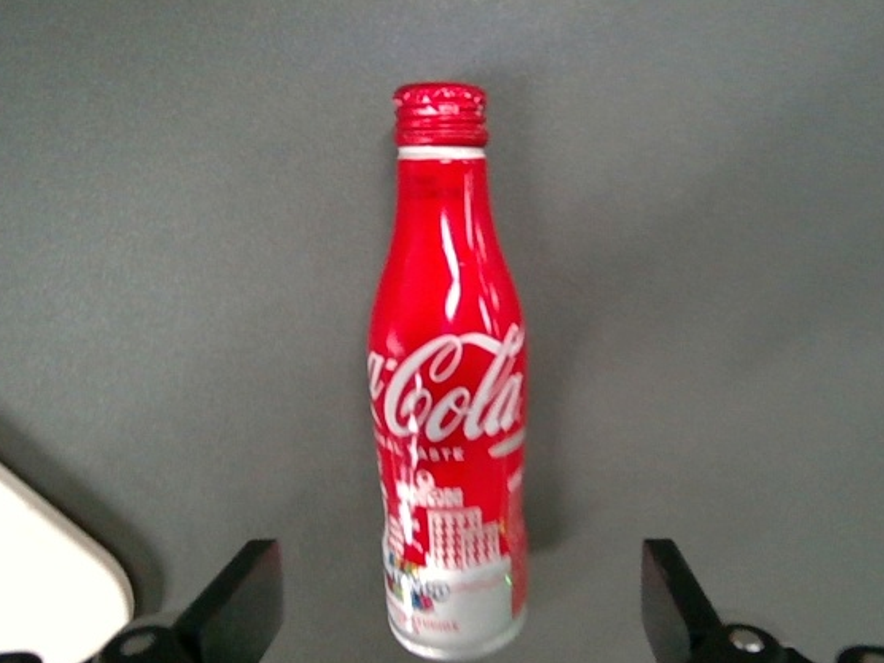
> Length of the coke bottle? No need to be exact.
184 mm
> Find the true width of the coke bottle. No need to be exact.
49 mm
> What's the camera depth reading for the coke bottle? No need to be exact.
178 mm
